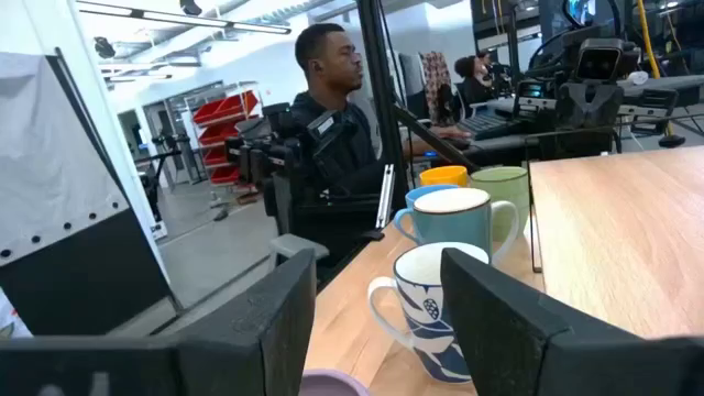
> remaining gripper advance to the handle at (382, 282)? Reply in plain English.
The approach depth from the fingertips to the handle at (382, 282) is about 18.5 cm.
> in gripper frame, up/down to the handle at (382, 282)? Reply in plain English.
From the hand camera's perspective, the handle at (382, 282) is offset from the gripper centerline by 12.9 cm down.
